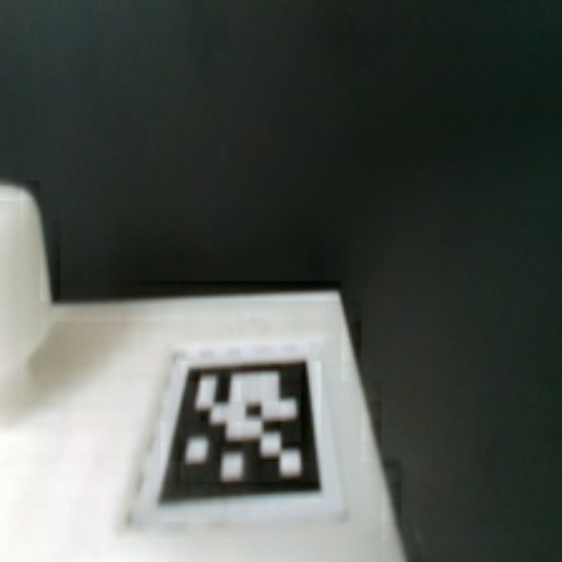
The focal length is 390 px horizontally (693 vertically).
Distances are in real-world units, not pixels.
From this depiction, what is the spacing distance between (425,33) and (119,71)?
0.221 ft

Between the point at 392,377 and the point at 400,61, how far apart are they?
45mm

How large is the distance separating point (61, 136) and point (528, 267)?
4.46 inches

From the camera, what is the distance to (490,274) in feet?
0.334

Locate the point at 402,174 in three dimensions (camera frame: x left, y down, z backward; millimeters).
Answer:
(-28, -14, -95)

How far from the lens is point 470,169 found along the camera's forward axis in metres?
0.096

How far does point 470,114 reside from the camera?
94mm

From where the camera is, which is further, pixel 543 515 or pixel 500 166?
pixel 543 515

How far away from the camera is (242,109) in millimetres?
89

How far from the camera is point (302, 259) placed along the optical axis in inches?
3.80

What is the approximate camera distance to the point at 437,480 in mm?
112

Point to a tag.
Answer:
(244, 427)

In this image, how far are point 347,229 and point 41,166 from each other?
2.74 inches

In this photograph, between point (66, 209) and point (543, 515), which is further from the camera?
point (543, 515)

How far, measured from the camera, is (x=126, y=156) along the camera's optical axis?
0.088 metres

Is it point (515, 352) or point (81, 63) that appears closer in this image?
point (81, 63)

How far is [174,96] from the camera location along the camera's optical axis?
0.087 m

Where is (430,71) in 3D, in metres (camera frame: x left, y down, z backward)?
(-0.033, -0.027, -0.091)
